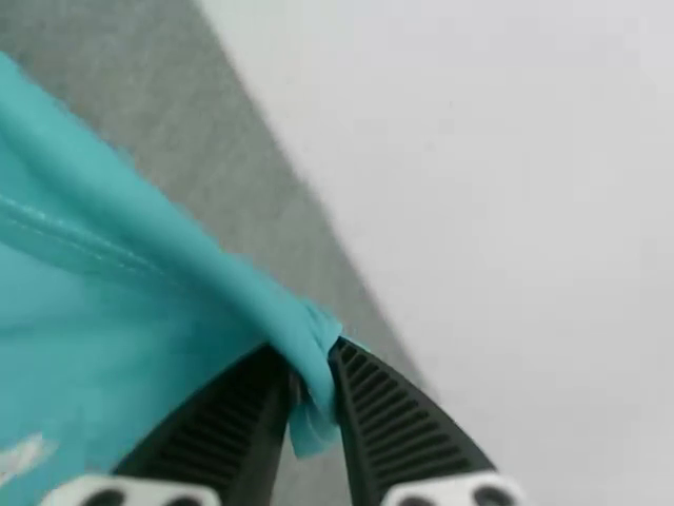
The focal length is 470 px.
Question: Work out how far pixel (611, 327) is from the camera's viewpoint.
Answer: 0.414 metres

Question: Estimate depth: pixel (639, 32).
Answer: 0.282 metres

Question: Given pixel (424, 388) and pixel (217, 67), return the one farther from the camera.
Answer: pixel (424, 388)

Question: Tell me whether pixel (594, 59) is closer to the camera than pixel (265, 201).
Answer: yes

Question: Report the depth value at pixel (165, 440).
Answer: 0.085 metres

